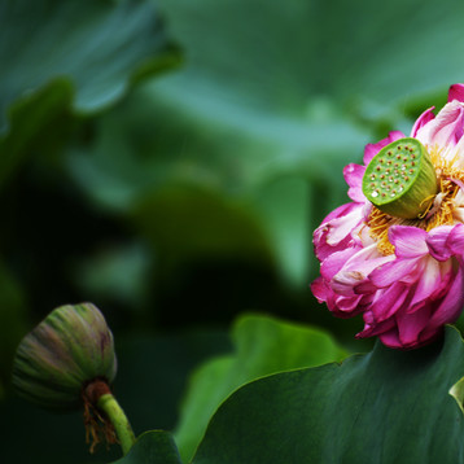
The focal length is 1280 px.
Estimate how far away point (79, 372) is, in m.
0.88
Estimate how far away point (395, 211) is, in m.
0.80
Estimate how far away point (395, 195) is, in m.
0.79
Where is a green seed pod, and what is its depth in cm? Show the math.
Position in the image: (64, 357)
Edges: (25, 397), (103, 316)
Span in the image = sqrt((103 - 25)^2 + (397 - 316)^2) = 112 px
Actual span: about 7.7 cm
Depth = focal length * actual span / span in the image = 1280 * 7.7 / 112 = 88.0 cm
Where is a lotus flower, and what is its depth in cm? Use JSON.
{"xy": [436, 217], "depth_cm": 80.9}
